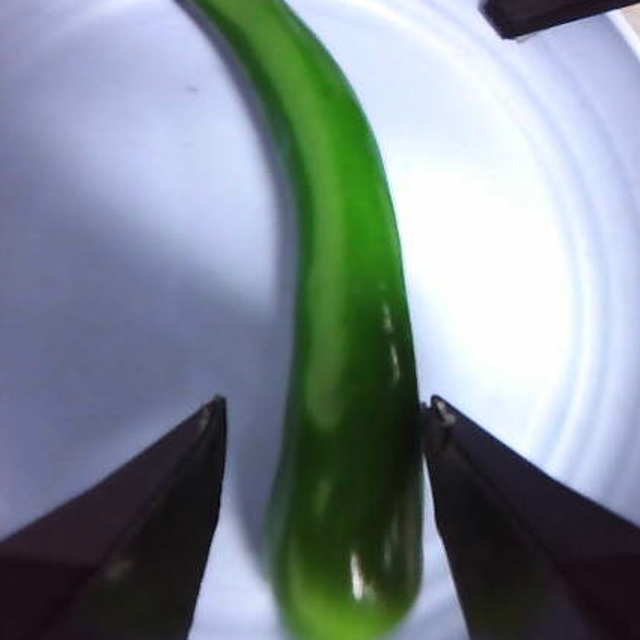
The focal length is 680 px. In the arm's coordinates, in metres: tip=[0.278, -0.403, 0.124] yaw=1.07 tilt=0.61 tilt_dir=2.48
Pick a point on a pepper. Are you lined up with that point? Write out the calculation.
Pepper: at (339, 357)
Going straight down, the gripper lands at: (317, 425)
Gap right in the picture ≈ 0.006 m
Gap up in the picture ≈ 0.016 m
Picture right, in the arm's axes = (cos(yaw), sin(yaw)) = (cos(1.07), sin(1.07)) = (0.480, 0.877)
Picture up, in the arm's axes = (-sin(yaw), cos(yaw)) = (-0.877, 0.480)
Move = gap right · picture right + gap up · picture up = 0.006 · (0.480, 0.877) + 0.016 · (-0.877, 0.480) = (-0.011, 0.013) m
New position = tip + move = (0.278, -0.403) + (-0.011, 0.013) = (0.267, -0.390) m
Length of the move = √((-0.011)² + 0.013²) = 0.017 m
Lined up (within 0.02 m)? 0.017 < 0.02, so yes
